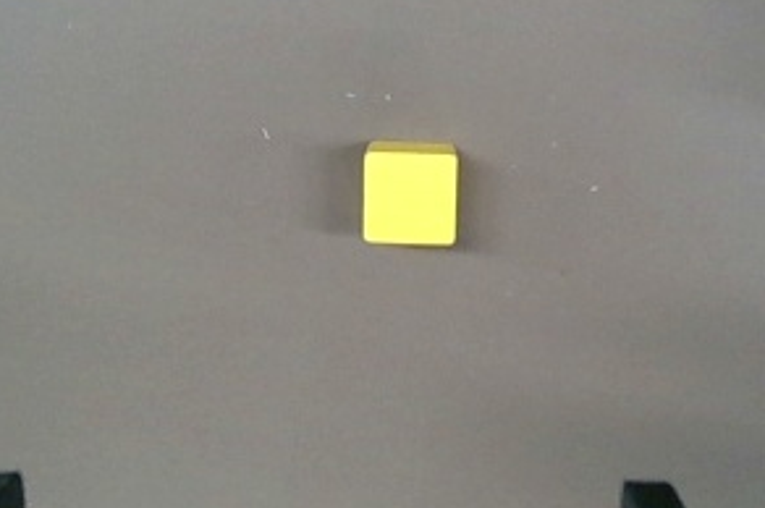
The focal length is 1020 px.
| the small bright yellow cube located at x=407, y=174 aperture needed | 4.9cm |
